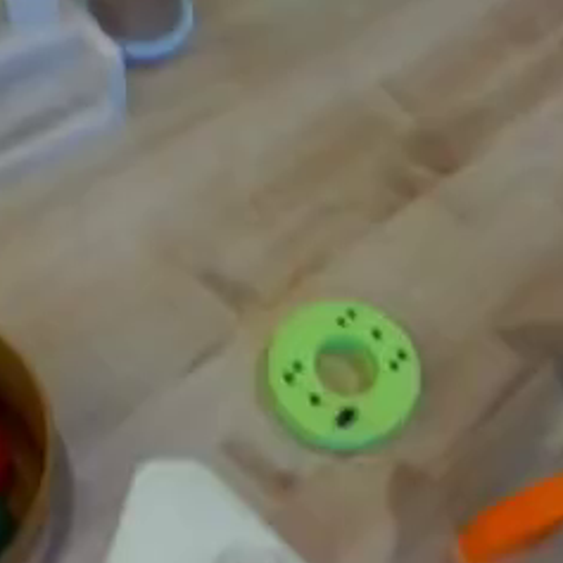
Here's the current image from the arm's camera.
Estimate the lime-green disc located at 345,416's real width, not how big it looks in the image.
3.5 inches

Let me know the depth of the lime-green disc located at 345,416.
19.0 inches

